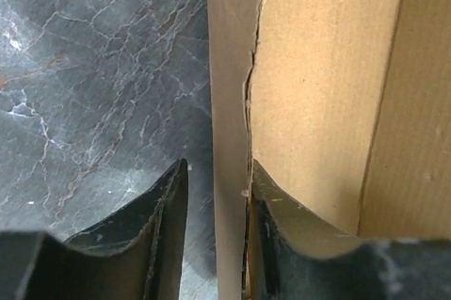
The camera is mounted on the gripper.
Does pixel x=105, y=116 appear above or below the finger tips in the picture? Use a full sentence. In the picture, pixel x=105, y=116 is above the finger tips.
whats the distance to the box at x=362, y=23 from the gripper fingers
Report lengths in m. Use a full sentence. The gap from the gripper tips to the box at x=362, y=23 is around 0.085 m.
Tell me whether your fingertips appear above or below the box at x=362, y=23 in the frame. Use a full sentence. The fingertips appear below the box at x=362, y=23 in the frame.
